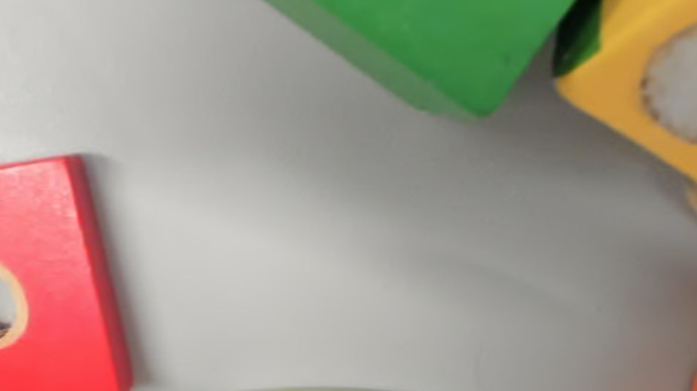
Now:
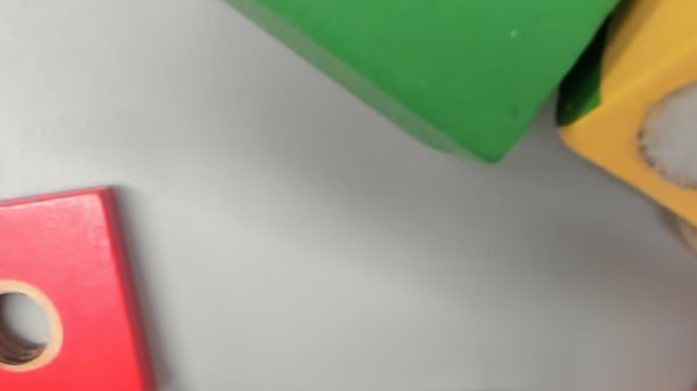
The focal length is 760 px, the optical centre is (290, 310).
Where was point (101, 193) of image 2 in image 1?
[67, 160]
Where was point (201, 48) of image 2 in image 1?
[174, 4]
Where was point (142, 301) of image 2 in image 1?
[116, 277]
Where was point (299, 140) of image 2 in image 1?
[280, 104]
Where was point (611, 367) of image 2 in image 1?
[612, 345]
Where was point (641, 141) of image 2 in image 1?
[645, 90]
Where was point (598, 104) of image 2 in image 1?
[598, 50]
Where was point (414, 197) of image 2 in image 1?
[403, 165]
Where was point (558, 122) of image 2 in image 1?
[555, 73]
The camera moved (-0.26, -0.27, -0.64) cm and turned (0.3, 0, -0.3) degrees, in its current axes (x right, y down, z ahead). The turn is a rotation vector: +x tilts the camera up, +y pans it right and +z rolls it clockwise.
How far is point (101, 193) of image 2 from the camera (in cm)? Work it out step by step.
In image 1: (67, 160)
Lens distortion: small
Corrected for the turn = (67, 160) rotated by (-0.3, 0, 0.3) degrees = (68, 163)
Parallax in x = 68 − 101 = -33 px
Pixels from centre = 68 − 290 = -222 px
Depth = (focal length × move right − pixels from centre × move ahead) ÷ parallax = (760 × (-0.26) − (-222) × (-0.64)) ÷ (-33) = (-197.6 − 142.08) ÷ (-33) = -339.68 ÷ (-33) = 10.3 cm
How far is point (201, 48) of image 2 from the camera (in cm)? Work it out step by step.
In image 1: (174, 4)
Lens distortion: small
Corrected for the turn = (174, 4) rotated by (-0.3, 0, 0.3) degrees = (176, 8)
Parallax in y = 8 − 48 = -40 px
Pixels from centre = 8 − 310 = -302 px
Depth = (focal length × move down − pixels from centre × move ahead) ÷ parallax = (760 × (-0.27) − (-302) × (-0.64)) ÷ (-40) = (-205.2 − 193.28) ÷ (-40) = -398.48 ÷ (-40) = 10.0 cm
